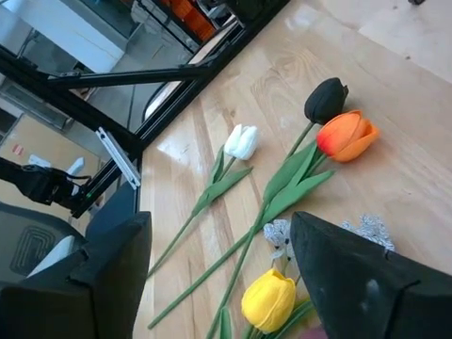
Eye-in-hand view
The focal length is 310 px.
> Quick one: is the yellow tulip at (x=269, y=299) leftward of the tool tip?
no
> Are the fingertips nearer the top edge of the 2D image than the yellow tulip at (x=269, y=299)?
yes
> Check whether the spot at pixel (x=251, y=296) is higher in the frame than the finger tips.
no
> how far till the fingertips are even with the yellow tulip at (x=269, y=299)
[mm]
74mm
